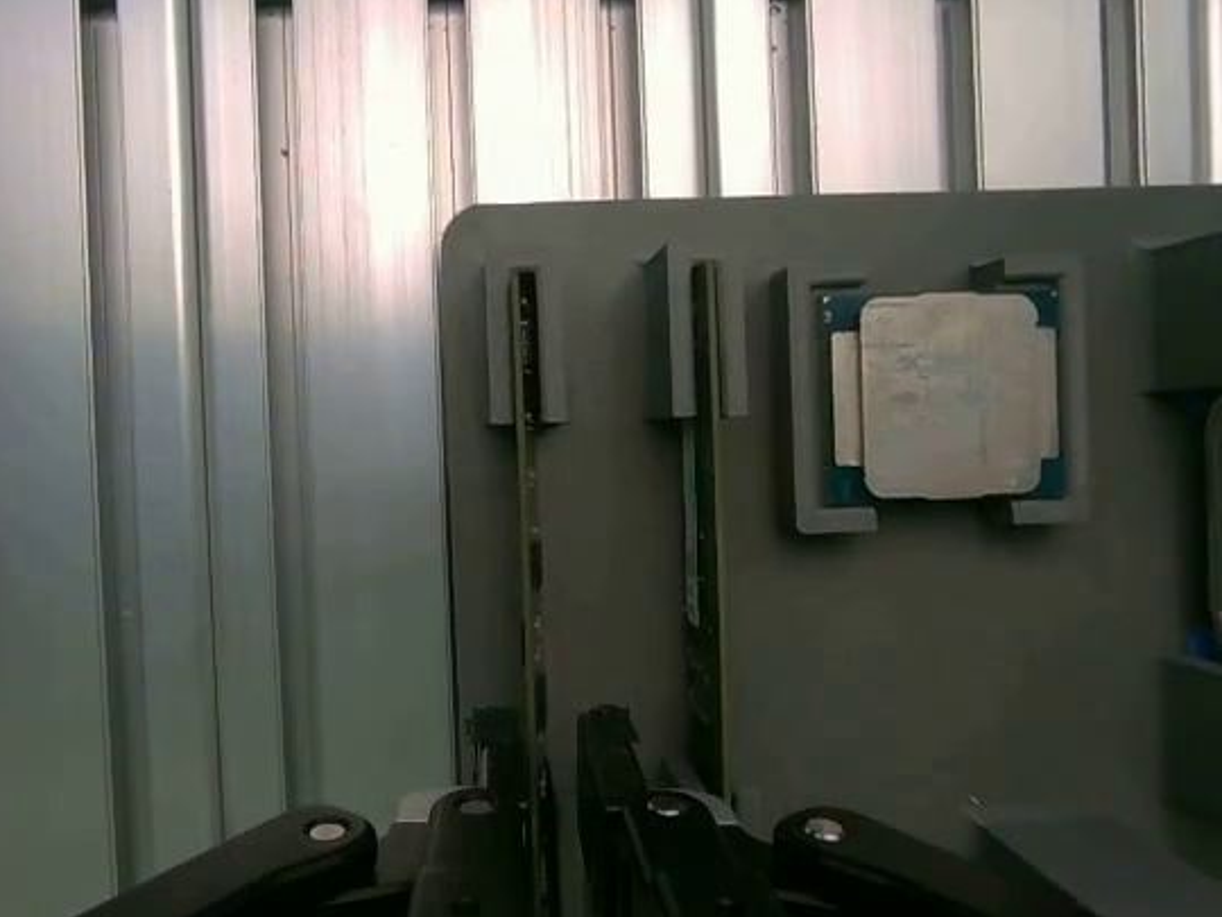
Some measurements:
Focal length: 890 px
Confirm or deny: the processor chip is wider than 0.8 inches. (Y/N)
Y.
Find the distance between the ram seen at (530,501) and the grey holder seen at (861,655). Use inches. No need to be exact. Reply in plain English.
A straight line from the ram to the grey holder would be 3 inches long.
